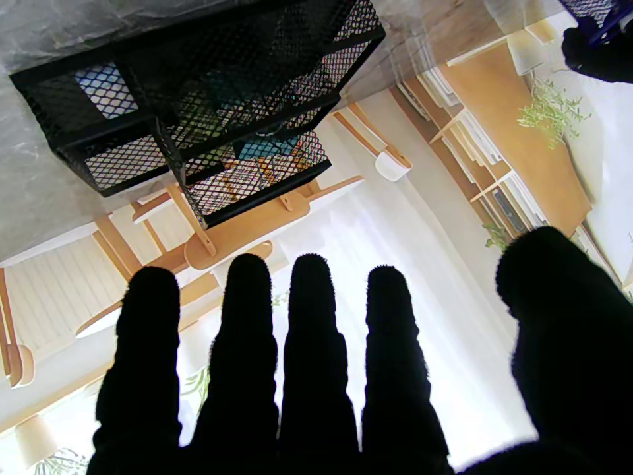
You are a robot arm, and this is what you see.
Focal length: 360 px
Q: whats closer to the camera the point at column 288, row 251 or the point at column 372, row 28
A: The point at column 372, row 28.
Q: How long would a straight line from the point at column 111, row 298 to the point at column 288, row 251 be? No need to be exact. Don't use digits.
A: Twenty-three centimetres.
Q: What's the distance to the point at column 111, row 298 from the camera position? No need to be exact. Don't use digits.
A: Forty-five centimetres.
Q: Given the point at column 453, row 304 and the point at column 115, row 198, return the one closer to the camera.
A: The point at column 115, row 198.
